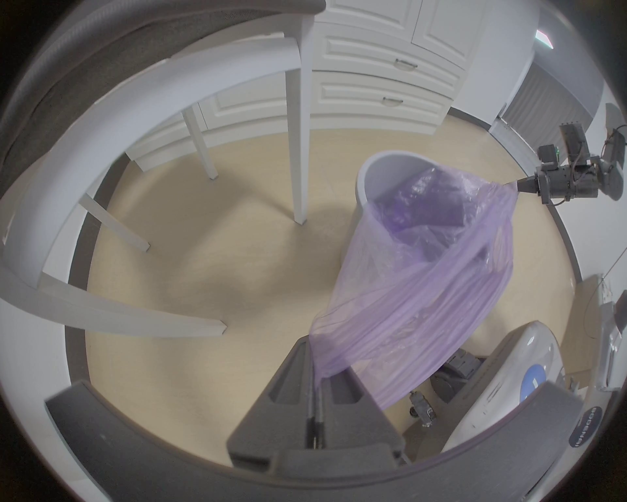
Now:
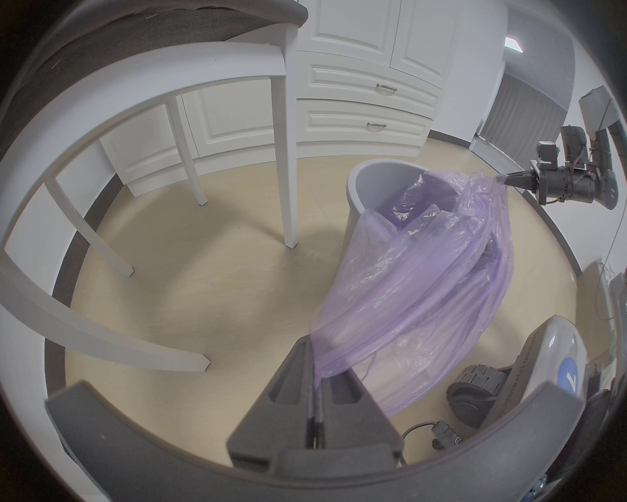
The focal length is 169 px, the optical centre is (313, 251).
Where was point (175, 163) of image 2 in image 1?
[183, 136]
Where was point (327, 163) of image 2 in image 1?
[339, 137]
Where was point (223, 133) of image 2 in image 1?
[233, 105]
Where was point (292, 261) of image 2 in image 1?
[301, 237]
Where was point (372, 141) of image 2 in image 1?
[387, 116]
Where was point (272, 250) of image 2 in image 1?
[282, 226]
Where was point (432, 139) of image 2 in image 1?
[451, 116]
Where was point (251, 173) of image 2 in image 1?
[262, 145]
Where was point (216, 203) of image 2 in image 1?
[227, 176]
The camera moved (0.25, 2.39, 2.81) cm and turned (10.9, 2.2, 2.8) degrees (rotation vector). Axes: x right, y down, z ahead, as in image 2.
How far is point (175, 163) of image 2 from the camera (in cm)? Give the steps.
In image 1: (183, 136)
Lens distortion: too large to triangulate
Depth ≈ 52.2 cm
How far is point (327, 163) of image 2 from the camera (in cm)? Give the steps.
In image 1: (339, 137)
Lens distortion: too large to triangulate
Depth ≈ 71.0 cm
